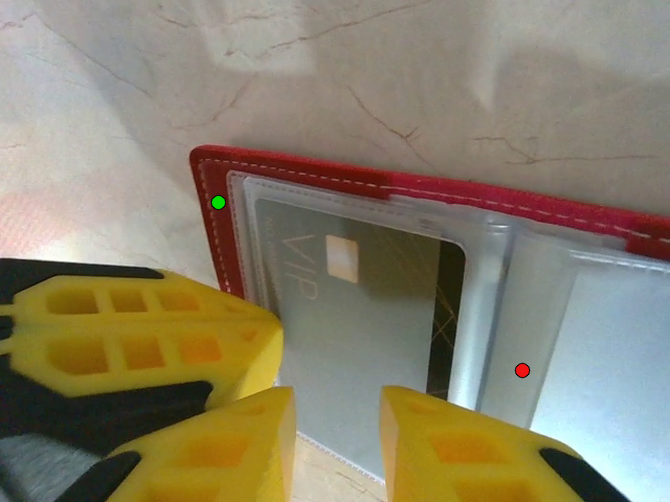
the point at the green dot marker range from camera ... 11 cm
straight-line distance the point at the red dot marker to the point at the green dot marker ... 8 cm
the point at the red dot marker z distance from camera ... 8 cm
